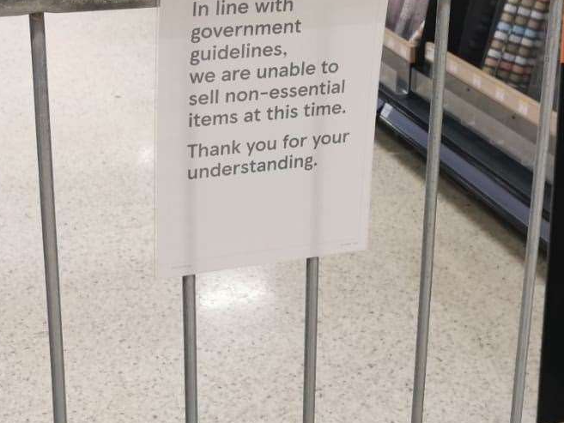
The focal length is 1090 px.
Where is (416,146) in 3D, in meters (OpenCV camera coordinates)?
(0.43, -0.21, 3.46)

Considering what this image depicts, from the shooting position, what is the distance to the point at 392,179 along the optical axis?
3.40m

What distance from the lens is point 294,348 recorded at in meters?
2.52

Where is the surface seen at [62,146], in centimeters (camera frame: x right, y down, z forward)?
(-73, -22, 360)

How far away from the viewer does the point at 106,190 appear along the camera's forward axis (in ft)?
10.8

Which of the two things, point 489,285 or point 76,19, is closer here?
point 489,285

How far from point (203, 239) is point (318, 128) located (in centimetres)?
18

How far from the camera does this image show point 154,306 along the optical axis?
8.78 feet

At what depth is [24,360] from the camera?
8.04ft

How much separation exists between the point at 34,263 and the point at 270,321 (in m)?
0.67

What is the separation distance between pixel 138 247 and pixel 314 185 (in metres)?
1.79

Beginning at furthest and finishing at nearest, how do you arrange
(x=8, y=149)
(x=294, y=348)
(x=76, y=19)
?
(x=76, y=19)
(x=8, y=149)
(x=294, y=348)

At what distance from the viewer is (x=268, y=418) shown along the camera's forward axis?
7.47 ft

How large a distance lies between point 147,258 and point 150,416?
716 mm

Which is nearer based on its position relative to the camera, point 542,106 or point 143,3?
point 143,3

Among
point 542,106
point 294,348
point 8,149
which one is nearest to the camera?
point 542,106

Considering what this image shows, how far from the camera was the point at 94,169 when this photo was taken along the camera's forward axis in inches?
135

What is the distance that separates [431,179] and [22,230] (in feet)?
6.54

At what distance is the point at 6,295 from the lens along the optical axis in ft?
8.89

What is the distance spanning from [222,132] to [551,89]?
421 millimetres

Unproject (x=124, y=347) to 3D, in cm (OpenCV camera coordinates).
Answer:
(-35, 30, 250)

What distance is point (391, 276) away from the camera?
2.81 metres
